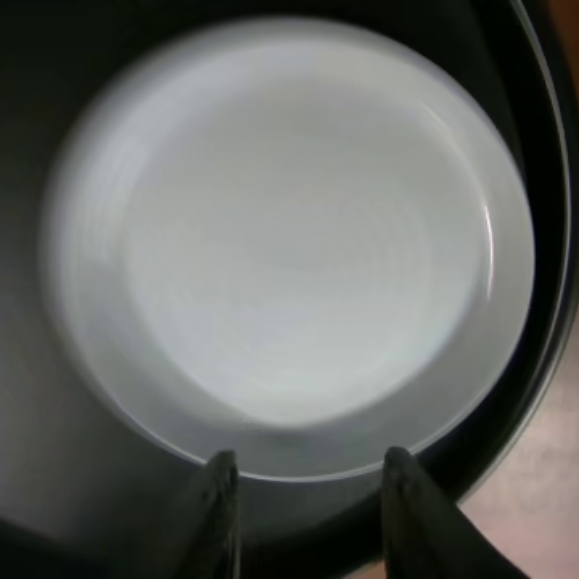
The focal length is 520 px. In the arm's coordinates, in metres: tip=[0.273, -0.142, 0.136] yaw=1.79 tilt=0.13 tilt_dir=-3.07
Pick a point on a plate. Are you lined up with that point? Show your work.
Plate: at (282, 242)
Where the gripper would land: (309, 265)
Error right in the picture ≈ -0.012 m
Error up in the picture ≈ 0.011 m
Picture right, in the arm's axes = (cos(yaw), sin(yaw)) = (cos(1.79), sin(1.79)) = (-0.217, 0.976)
Picture up, in the arm's axes = (-sin(yaw), cos(yaw)) = (-0.976, -0.217)
Move = error right × picture right + error up × picture up = -0.012 × (-0.217, 0.976) + 0.011 × (-0.976, -0.217) = (-0.008, -0.014) m
Goal = tip + move = (0.273, -0.142) + (-0.008, -0.014) = (0.265, -0.156) m
Length of the move = √((-0.008)² + (-0.014)²) = 0.016 m
Lined up (within 0.02 m)? 0.016 < 0.02, so yes
